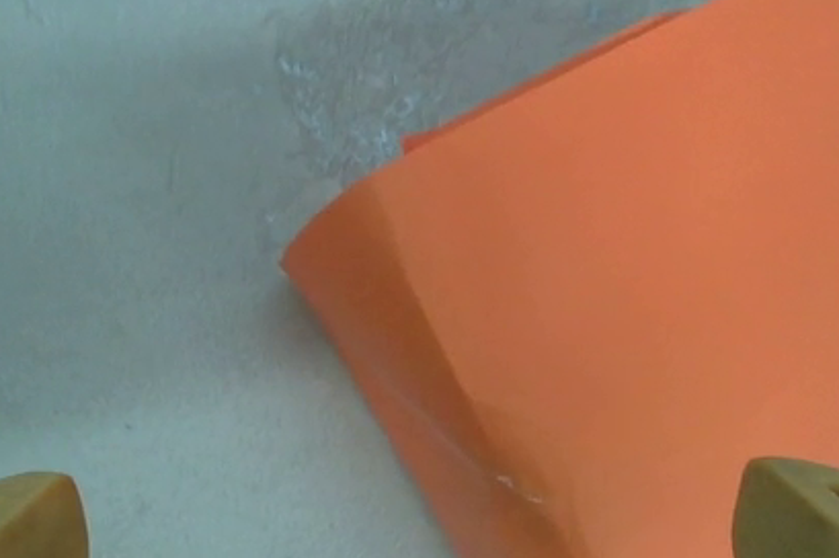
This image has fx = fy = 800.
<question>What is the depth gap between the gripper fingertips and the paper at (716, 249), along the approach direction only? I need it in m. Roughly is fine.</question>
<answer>That'd be 0.07 m.</answer>
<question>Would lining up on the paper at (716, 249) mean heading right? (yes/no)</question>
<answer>yes</answer>
